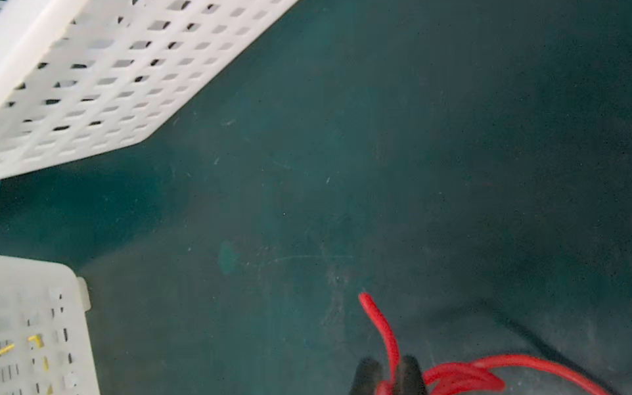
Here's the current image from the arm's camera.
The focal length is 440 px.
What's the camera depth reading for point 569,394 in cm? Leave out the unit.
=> 13.2
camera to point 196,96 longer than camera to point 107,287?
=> nope
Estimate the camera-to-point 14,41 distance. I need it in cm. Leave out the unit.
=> 10.4
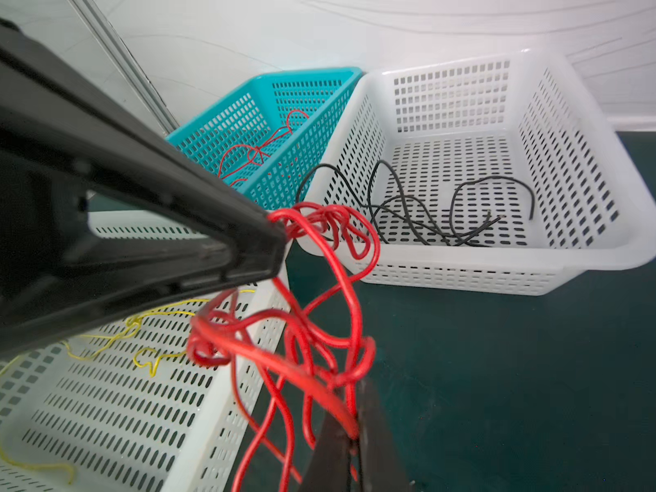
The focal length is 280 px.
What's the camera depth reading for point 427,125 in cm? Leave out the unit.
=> 43.7
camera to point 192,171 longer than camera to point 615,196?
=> nope
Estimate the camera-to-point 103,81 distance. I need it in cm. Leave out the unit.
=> 68.9
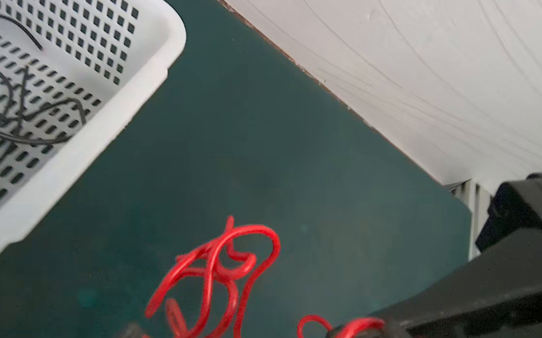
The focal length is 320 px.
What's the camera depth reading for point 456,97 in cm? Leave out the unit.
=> 47.1
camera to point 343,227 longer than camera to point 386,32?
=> nope
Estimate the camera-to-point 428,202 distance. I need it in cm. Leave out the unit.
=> 46.5
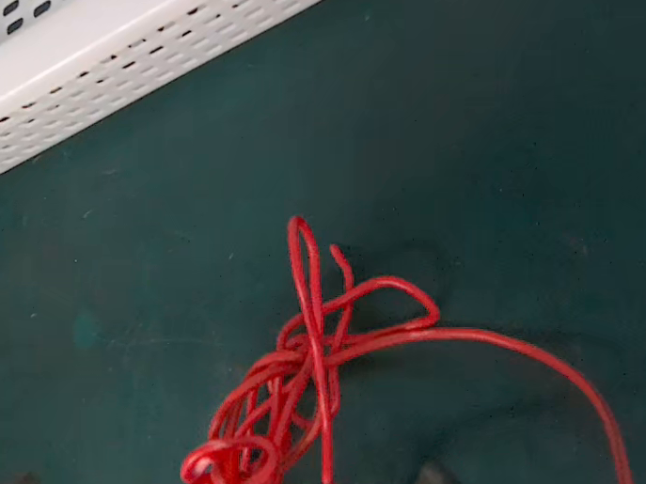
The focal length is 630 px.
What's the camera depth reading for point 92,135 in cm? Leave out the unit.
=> 24.9
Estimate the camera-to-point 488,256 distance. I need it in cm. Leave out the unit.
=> 20.7
